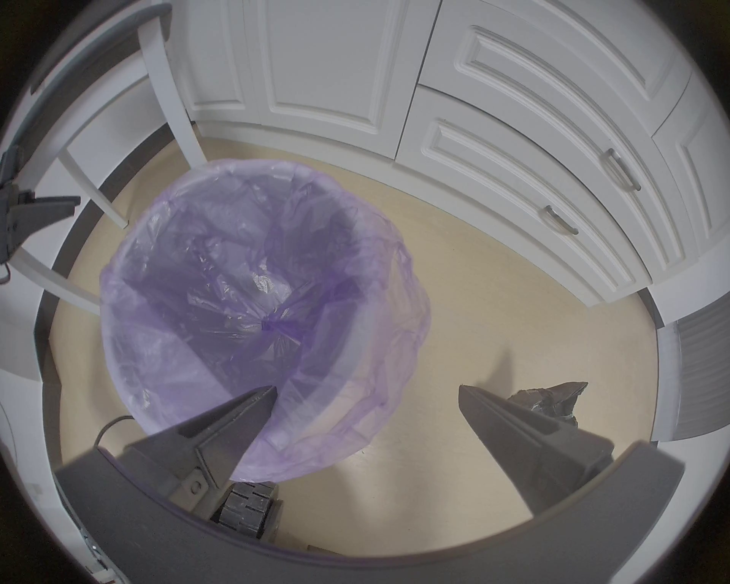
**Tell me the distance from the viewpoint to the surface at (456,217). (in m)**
0.477 meters

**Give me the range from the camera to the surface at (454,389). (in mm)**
328 millimeters

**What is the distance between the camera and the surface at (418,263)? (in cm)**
41.3 centimeters

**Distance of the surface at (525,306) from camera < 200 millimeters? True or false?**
false

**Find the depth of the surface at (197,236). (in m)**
0.160 meters

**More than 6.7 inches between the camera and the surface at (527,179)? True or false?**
true

